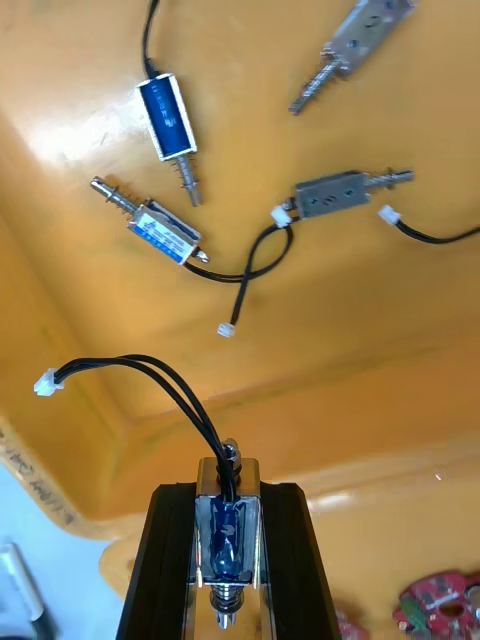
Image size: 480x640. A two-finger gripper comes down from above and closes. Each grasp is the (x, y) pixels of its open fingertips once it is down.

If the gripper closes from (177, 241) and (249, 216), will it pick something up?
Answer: No

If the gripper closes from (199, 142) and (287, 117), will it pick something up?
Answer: No

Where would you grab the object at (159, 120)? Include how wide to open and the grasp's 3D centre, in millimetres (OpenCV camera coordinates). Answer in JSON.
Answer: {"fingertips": [[131, 137], [215, 107]], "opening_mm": 38, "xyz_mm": [-24, -79, 165]}

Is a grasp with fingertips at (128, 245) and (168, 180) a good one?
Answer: Yes

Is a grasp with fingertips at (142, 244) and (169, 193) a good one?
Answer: Yes

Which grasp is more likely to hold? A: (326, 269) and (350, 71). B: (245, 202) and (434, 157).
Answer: B

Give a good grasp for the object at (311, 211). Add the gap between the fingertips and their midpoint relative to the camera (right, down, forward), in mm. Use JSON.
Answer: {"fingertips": [[327, 145], [347, 228]], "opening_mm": 38, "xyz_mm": [48, -55, 175]}

